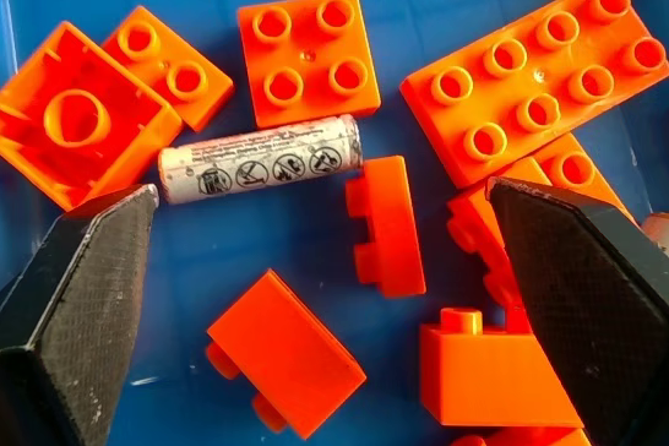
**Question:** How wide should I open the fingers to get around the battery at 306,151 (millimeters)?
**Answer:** 13

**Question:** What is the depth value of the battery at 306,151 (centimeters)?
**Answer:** 11.0

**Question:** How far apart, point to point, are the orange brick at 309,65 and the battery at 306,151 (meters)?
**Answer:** 0.022

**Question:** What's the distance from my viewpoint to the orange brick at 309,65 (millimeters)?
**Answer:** 116

